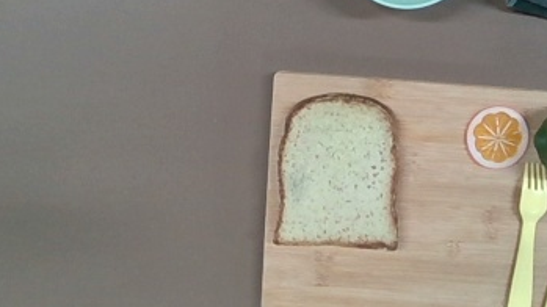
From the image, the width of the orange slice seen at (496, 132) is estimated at 5.7 centimeters.
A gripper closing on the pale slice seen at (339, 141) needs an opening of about 10.8 centimeters.
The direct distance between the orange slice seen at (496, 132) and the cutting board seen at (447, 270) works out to 14.1 centimeters.
